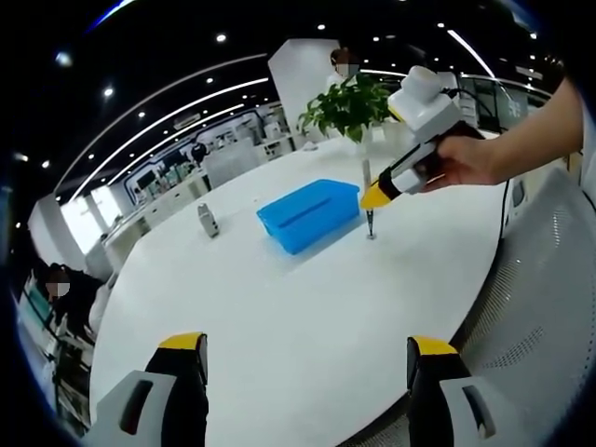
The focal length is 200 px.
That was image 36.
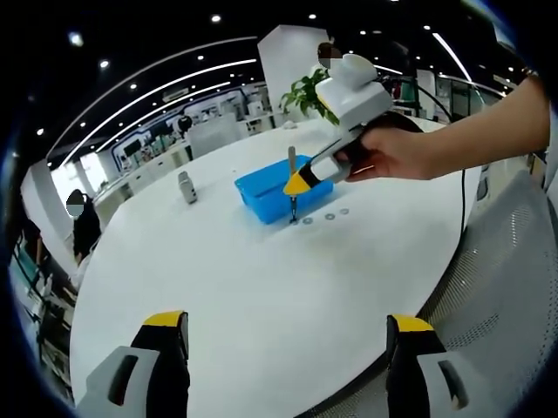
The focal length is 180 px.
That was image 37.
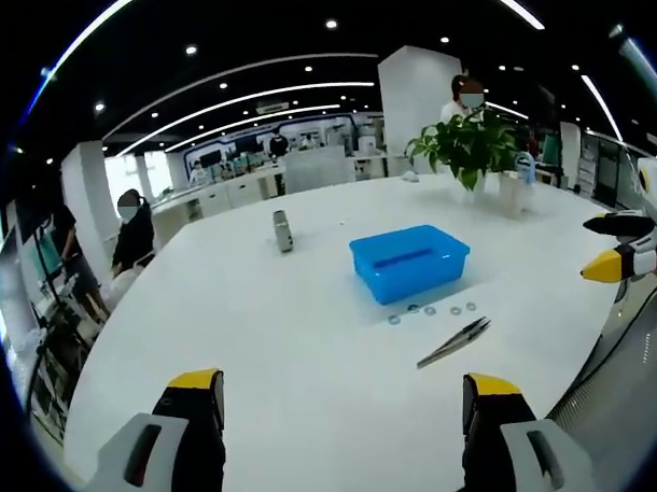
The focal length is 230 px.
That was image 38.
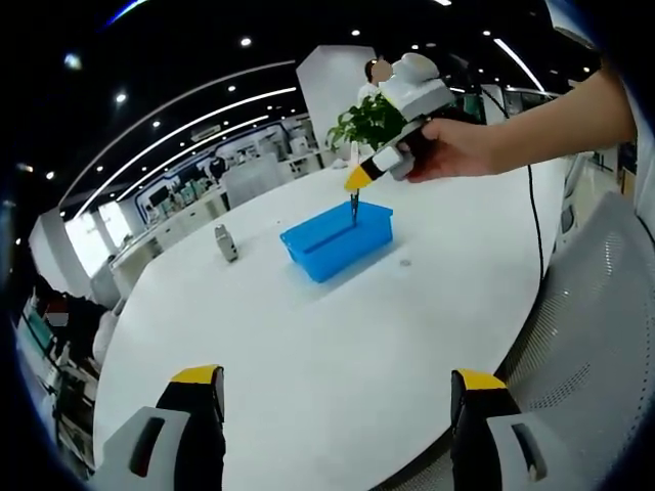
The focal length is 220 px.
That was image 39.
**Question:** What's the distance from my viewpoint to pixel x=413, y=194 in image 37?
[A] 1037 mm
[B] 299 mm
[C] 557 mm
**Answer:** B

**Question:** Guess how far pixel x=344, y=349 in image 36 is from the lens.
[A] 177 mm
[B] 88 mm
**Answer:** A

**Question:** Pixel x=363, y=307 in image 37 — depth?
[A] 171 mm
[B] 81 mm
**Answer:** A

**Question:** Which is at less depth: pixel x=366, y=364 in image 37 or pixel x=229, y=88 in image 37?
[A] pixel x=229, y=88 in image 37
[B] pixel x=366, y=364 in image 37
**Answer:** B

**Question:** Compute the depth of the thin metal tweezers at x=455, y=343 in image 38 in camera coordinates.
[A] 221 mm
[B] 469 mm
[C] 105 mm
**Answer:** A

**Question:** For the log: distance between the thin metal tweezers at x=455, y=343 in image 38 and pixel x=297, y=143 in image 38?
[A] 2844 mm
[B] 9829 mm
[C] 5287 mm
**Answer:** C

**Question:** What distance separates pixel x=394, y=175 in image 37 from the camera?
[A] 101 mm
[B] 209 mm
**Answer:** B

